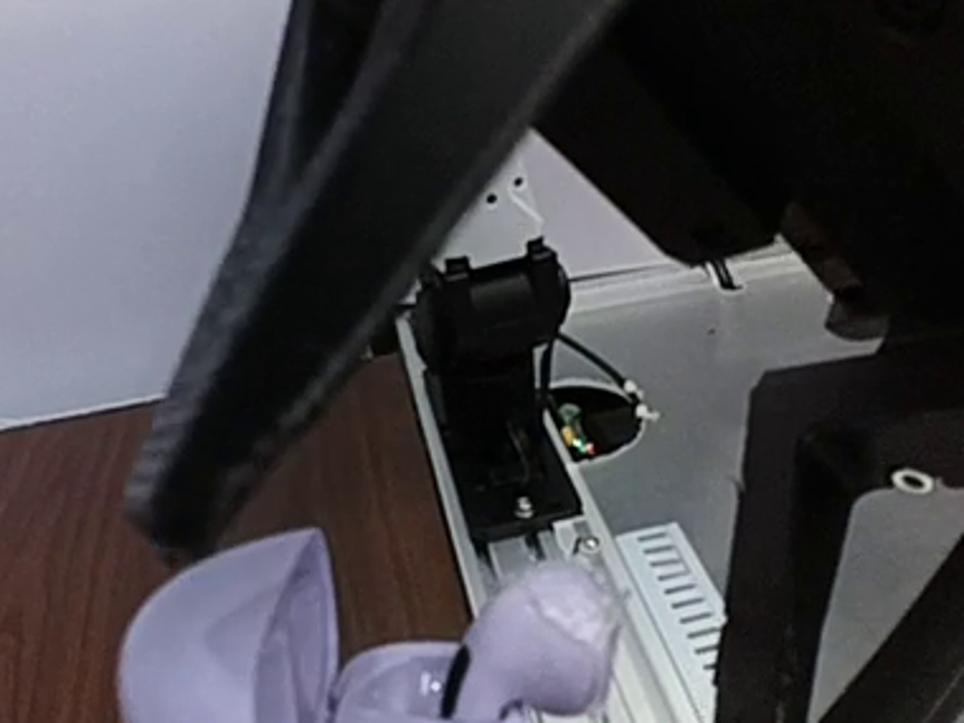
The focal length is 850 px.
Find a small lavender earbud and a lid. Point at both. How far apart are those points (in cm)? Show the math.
Small lavender earbud: pixel (539, 650), depth ≈ 7.9 cm
Lid: pixel (229, 660), depth ≈ 6.4 cm
Difference in the image plane ≈ 2.7 cm
Depth difference = 7.9 - 6.4 = 1.5 cm
Total distance = √(difference in the image plane² + depth difference²) = √(2.7² + 1.5²) = 3.1 cm
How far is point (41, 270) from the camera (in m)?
0.69
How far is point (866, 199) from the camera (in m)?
0.09
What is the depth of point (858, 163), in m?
0.09
